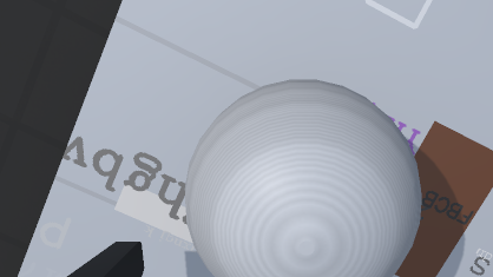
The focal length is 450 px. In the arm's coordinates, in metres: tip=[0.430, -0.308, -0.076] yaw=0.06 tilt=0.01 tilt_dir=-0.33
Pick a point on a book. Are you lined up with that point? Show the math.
Book: pixel (408, 18)
Going straight down, the gripper lands at: (332, 236)
Gap right in the picture ≈ 0.023 m
Gap up in the picture ≈ 0.063 m
Picture right, in the arm's axes = (cos(yaw), sin(yaw)) = (cos(0.06), sin(0.06)) = (0.998, 0.060)
Picture up, in the arm's axes = (-sin(yaw), cos(yaw)) = (-0.060, 0.998)
Move = gap right · picture right + gap up · picture up = 0.023 · (0.998, 0.060) + 0.063 · (-0.060, 0.998) = (0.019, 0.064) m
Target = tip + move = (0.430, -0.308) + (0.019, 0.064) = (0.449, -0.244) m
Distance to move = √(0.019² + 0.064²) = 0.067 m
Lined up (within 0.02 m)? 0.067 ≥ 0.02, so no
